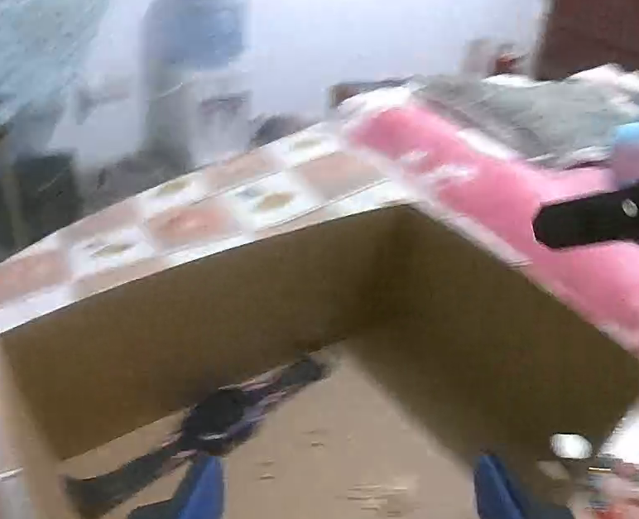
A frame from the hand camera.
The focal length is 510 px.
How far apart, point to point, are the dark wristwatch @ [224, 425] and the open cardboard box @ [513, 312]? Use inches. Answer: 7.9 inches.
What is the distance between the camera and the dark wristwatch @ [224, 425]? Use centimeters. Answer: 30.8 centimeters.
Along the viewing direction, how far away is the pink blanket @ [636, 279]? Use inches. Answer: 18.2 inches.
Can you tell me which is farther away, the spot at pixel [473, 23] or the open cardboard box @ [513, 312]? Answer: The spot at pixel [473, 23].
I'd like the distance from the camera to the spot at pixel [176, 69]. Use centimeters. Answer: 165.2 centimeters.
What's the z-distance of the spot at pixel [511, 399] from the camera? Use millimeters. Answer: 332 millimeters.
